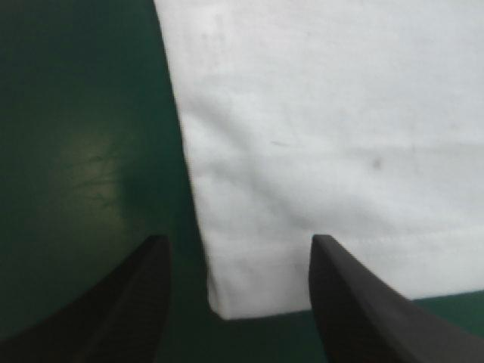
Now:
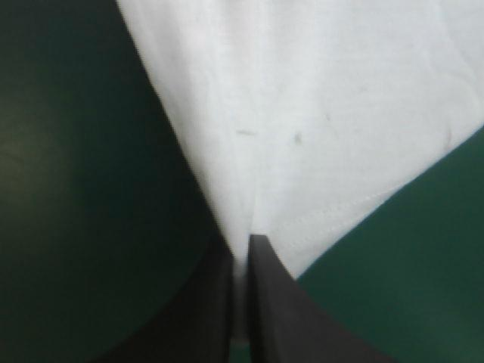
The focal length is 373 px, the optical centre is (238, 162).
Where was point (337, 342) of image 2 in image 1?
on the gripper
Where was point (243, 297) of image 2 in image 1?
on the gripper
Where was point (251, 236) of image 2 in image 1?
on the gripper
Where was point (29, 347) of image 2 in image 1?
out of view
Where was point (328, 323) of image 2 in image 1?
on the gripper
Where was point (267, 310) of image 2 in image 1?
on the gripper
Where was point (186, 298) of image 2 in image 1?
on the gripper
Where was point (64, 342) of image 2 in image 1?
out of view
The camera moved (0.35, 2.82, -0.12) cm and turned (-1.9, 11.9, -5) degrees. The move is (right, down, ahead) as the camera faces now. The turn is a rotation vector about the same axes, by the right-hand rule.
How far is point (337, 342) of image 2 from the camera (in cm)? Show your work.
Same point in image 1: it moves with the camera, so can't triangulate
Depth by eye ≈ 6.4 cm
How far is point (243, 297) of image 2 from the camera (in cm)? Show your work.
Same point in image 1: it moves with the camera, so can't triangulate
Depth by eye ≈ 10.4 cm
